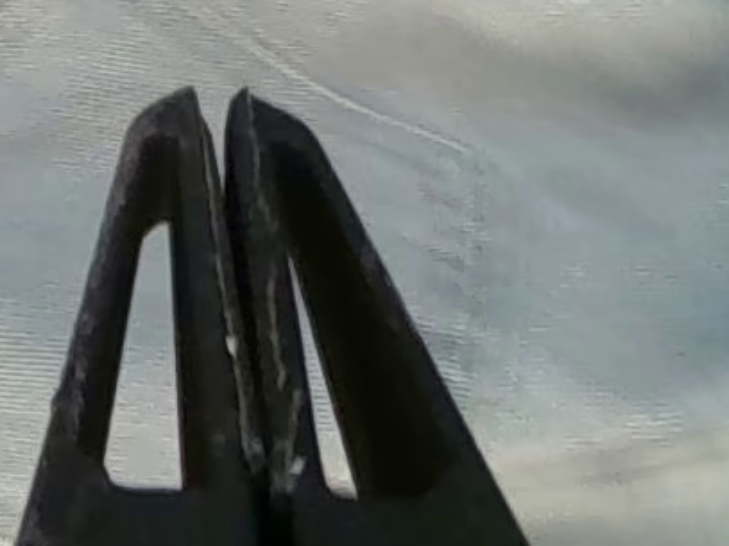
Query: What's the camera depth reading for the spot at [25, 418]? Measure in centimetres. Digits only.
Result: 24.1
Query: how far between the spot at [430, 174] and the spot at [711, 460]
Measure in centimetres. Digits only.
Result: 9.1
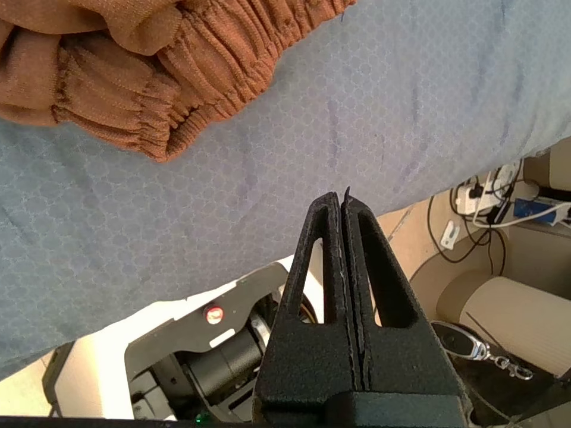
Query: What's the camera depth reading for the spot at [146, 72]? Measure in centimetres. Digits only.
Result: 12.7
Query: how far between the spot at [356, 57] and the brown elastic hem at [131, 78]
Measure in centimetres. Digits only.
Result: 13.6
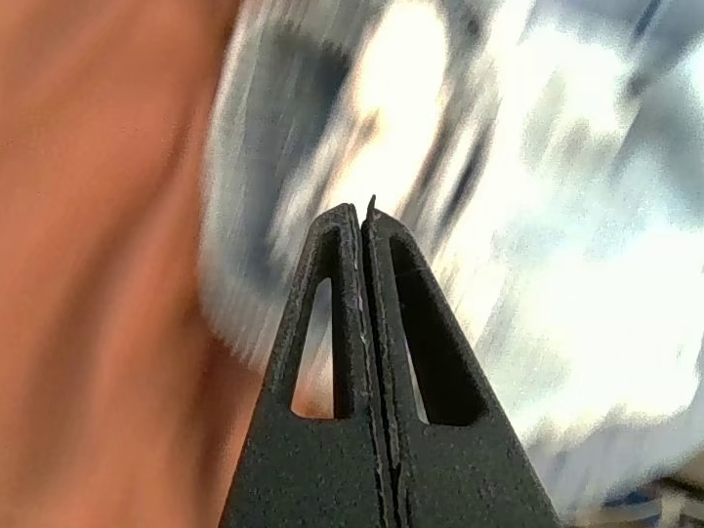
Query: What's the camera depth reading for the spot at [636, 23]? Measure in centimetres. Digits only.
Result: 41.2
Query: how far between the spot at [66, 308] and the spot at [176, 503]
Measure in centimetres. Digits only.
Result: 7.9
